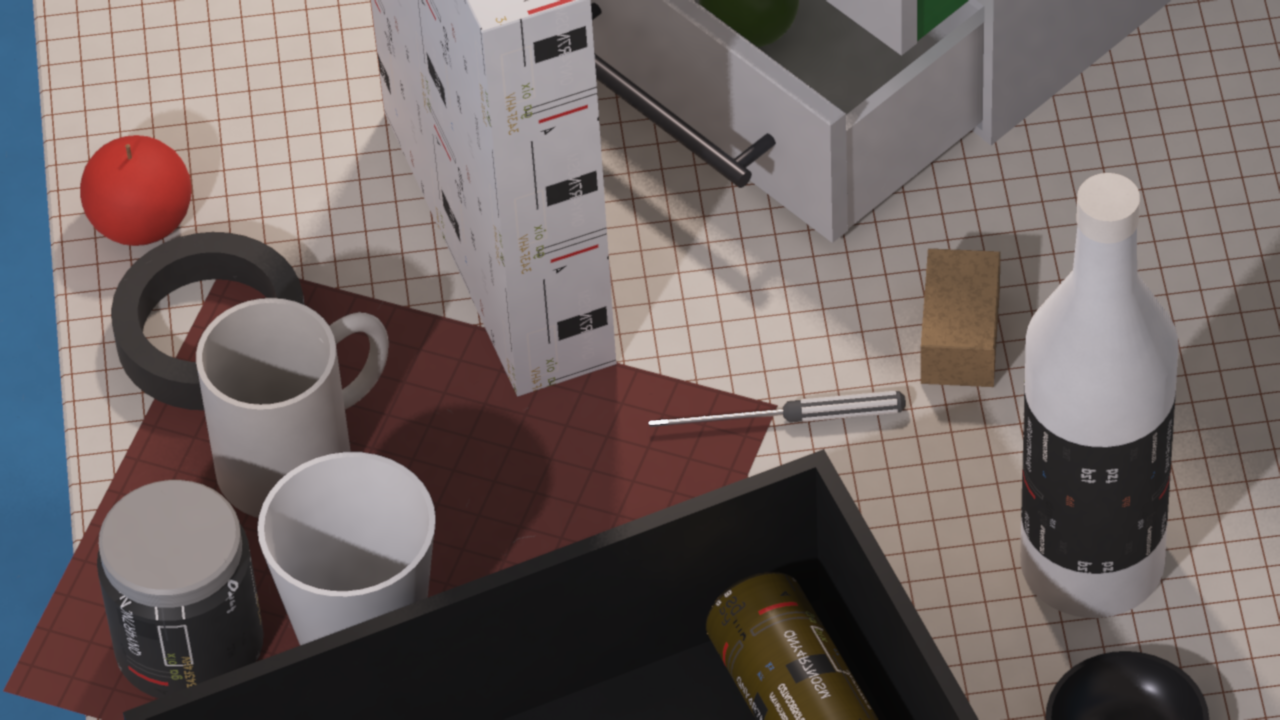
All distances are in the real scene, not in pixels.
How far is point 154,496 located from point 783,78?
41.8cm

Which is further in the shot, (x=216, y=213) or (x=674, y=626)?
(x=216, y=213)

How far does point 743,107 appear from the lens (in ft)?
9.712

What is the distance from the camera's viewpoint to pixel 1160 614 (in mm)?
2829

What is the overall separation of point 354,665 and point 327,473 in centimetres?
12.3

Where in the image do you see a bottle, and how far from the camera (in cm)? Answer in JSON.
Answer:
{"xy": [1098, 420], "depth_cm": 269.3}

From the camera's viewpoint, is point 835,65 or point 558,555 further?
point 835,65

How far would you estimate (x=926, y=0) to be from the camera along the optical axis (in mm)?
2900

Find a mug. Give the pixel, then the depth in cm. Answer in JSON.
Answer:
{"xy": [278, 392], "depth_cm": 291.4}

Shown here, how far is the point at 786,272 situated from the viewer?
9.768ft

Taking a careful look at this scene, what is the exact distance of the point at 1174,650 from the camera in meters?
2.815

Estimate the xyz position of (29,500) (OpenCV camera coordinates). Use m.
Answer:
(-0.427, 0.098, 3.796)

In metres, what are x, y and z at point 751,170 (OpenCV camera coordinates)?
(0.062, -0.105, 2.998)

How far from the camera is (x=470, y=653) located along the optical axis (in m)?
2.744

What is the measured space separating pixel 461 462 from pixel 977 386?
0.922ft

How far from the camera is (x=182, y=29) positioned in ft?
10.179

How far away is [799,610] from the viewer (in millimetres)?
2747

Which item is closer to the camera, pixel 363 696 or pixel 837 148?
pixel 363 696

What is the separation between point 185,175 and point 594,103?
316 mm
